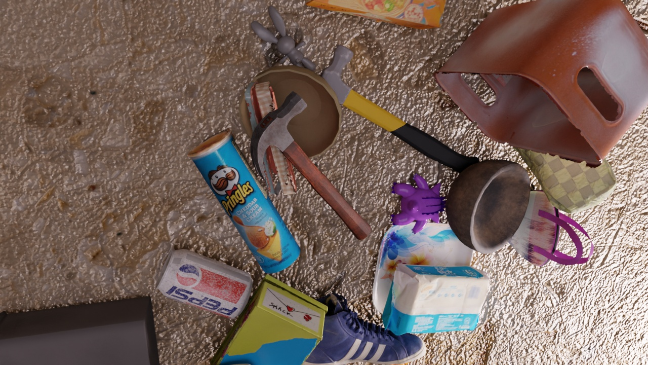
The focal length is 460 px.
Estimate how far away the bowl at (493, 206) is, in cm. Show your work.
Edge pixels: (488, 159), (488, 253)
Real span parallel to the image plane ≈ 16.0 cm
Span in the image = 253 - 159 = 94 px
Depth = focal length × real span / span in the image = 460 × 16.0 / 94 = 78.3 cm
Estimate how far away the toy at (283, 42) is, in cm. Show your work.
Edge pixels: (268, 11), (315, 68)
Real span parallel to the image plane ≈ 11.1 cm
Span in the image = √((315 - 268)² + (68 - 11)²) = 74 px
Depth = focal length × real span / span in the image = 460 × 11.1 / 74 = 69.0 cm
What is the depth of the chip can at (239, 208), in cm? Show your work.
Edge pixels: (207, 139), (284, 269)
Real span parallel to the image plane ≈ 23.5 cm
Span in the image = √((284 - 207)² + (269 - 139)²) = 151 px
Depth = focal length × real span / span in the image = 460 × 23.5 / 151 = 71.6 cm
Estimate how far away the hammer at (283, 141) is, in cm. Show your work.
Edge pixels: (288, 95), (363, 239)
Real span parallel to the image plane ≈ 24.9 cm
Span in the image = √((363 - 288)² + (239 - 95)²) = 162 px
Depth = focal length × real span / span in the image = 460 × 24.9 / 162 = 70.7 cm
